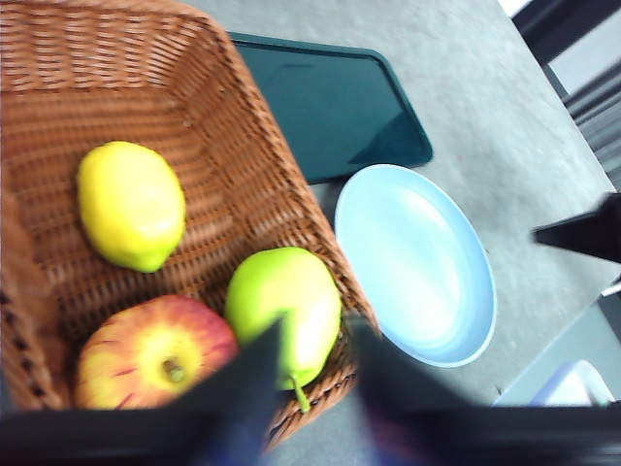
[request] How do I reposition the tool tip sideways and up or down so it's aimed at the basket seen at x=244, y=146, in metres?
[reply] Left 0.055m, up 0.018m
[request] Distance the end effector must still advance to draw even with the basket seen at x=244, y=146, in metres?
[reply] 0.214m
